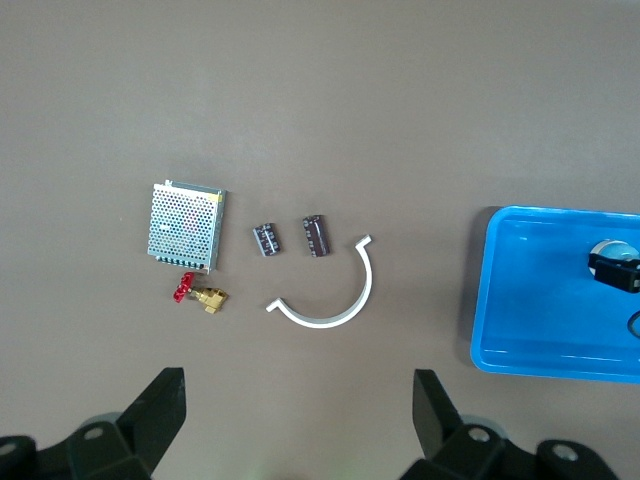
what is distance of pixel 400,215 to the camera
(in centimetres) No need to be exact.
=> 61 centimetres
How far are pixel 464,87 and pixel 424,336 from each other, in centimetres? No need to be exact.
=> 39 centimetres
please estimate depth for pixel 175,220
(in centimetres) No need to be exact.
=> 58 centimetres
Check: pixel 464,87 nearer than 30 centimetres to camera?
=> no
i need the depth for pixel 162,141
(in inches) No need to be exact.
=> 24 inches
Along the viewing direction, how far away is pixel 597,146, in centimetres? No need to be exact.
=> 58 centimetres
